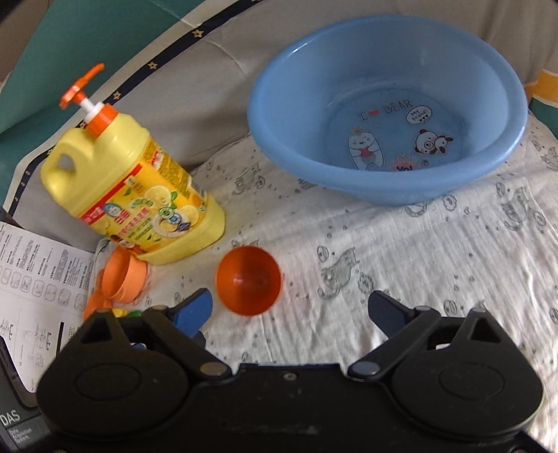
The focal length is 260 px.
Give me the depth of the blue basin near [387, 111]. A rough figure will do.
29 cm
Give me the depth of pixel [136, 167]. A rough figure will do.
21 cm
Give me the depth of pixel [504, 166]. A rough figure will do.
20 cm
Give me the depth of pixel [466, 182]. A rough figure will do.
13 cm
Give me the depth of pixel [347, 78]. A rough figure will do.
30 cm
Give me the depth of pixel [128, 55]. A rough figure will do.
25 cm
